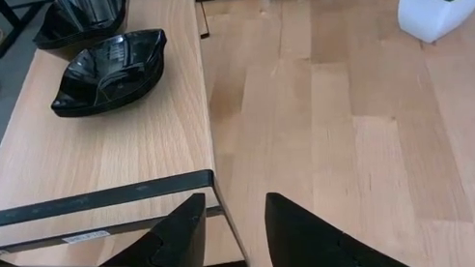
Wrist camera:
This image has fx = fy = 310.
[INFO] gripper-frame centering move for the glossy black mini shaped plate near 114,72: Left 8 cm, up 3 cm.
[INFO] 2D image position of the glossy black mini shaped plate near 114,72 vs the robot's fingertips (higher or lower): Higher.
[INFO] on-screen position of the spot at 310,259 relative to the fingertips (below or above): Below.
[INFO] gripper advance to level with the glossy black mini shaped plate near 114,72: 17 cm.
